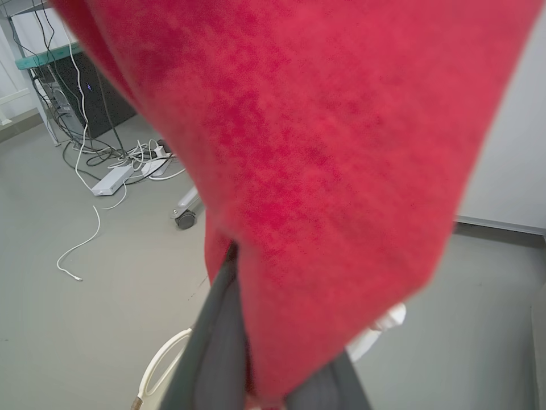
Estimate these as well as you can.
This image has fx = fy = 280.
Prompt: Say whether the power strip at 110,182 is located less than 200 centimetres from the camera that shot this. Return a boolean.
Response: True

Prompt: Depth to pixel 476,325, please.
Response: 54.0 centimetres

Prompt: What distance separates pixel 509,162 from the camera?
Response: 54.4 centimetres

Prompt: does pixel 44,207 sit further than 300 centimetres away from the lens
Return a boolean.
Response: False

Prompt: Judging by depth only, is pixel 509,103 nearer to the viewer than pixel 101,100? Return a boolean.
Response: True

